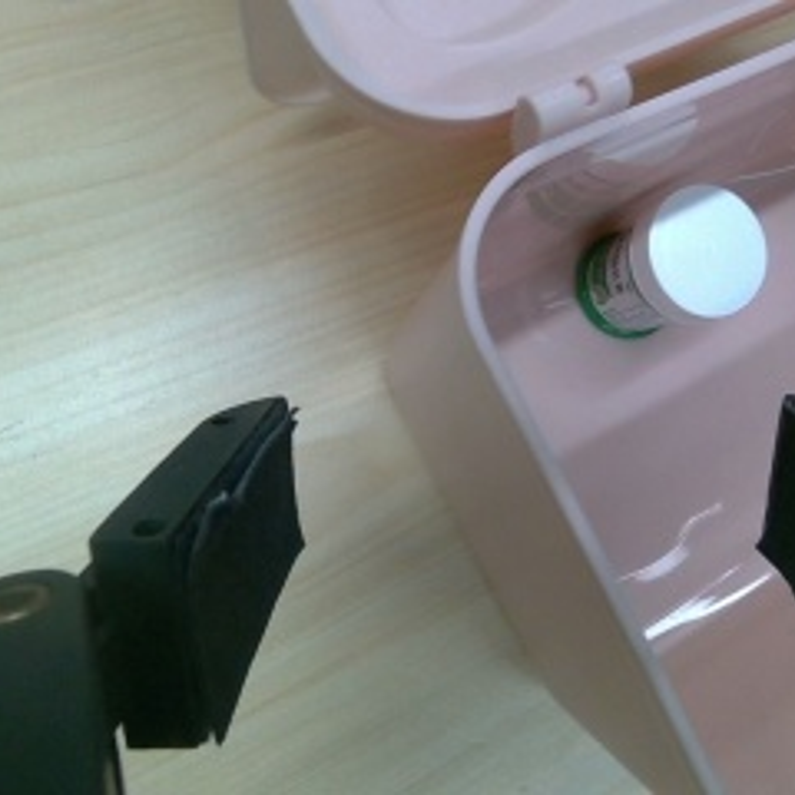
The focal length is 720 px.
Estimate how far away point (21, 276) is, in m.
0.218
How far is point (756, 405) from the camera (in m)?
0.274
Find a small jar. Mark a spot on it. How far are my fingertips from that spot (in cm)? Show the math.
Where the fingertips would meet: pixel (522, 445), depth ≈ 11.4 cm
Small jar: pixel (674, 273), depth ≈ 20.7 cm
Ahead = object depth − fingertip depth = 20.7 − 11.4 = 9.3 cm
Right of the fingertips ≈ 5.2 cm
Down from the fingertips ≈ -4.3 cm
Total distance = √(ahead² + right² + down²) = √(9.3² + 5.2² + (-4.3)²) = 11.5 cm
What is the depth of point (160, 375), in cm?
22.5
